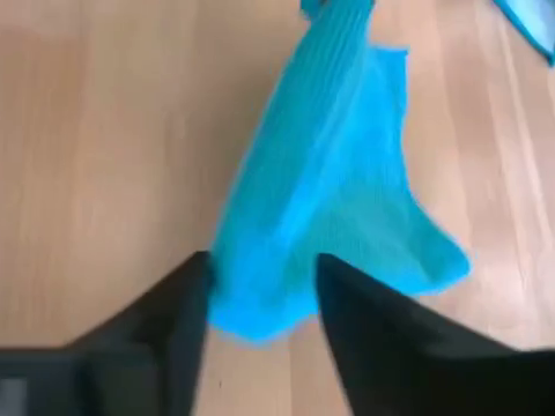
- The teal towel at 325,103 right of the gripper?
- yes
